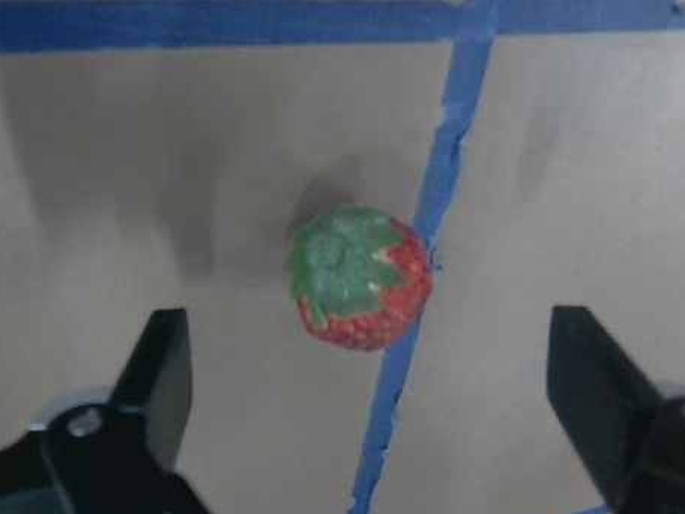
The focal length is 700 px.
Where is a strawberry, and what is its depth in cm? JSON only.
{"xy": [358, 265], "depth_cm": 14.5}
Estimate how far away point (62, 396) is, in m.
0.167
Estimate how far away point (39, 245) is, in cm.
14.4
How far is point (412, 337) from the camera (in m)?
0.202
